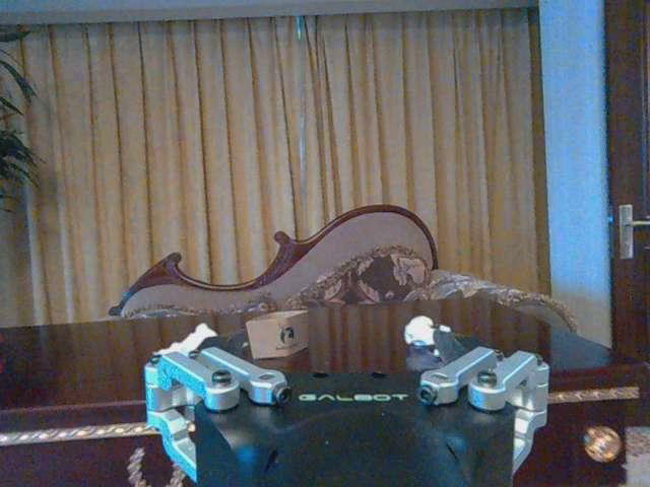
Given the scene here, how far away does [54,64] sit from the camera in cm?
246.8

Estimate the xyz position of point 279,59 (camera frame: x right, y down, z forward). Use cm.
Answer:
(-26.5, -120.5, 253.7)

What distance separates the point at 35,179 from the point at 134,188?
0.622m

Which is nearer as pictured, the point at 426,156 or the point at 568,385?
the point at 568,385

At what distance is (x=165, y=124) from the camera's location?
8.268ft

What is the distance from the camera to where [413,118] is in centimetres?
261.2

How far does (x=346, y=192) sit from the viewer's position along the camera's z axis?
2.622 metres

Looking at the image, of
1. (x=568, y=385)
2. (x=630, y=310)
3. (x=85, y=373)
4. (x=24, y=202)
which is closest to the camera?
(x=568, y=385)

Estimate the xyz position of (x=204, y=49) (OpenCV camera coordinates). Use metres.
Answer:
(-0.742, -1.262, 2.514)

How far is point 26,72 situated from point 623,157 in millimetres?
3327

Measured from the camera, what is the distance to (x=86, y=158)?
2.504m

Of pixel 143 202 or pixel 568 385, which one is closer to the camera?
pixel 568 385

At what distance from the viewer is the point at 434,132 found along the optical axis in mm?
2623

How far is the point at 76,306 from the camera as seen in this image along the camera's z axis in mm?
2536

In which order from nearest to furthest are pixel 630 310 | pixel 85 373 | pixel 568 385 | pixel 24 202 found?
pixel 568 385
pixel 85 373
pixel 630 310
pixel 24 202

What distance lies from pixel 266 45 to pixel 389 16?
82.7cm

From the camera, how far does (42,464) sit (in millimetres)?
466

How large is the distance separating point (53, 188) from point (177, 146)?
2.720 ft

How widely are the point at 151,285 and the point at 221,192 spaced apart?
2.607 feet

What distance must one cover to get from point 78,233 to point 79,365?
7.507ft

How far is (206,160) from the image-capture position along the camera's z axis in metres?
2.545

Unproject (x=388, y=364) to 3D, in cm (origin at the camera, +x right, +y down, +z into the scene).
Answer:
(8.9, 15.7, 52.6)

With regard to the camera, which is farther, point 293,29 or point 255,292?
point 293,29
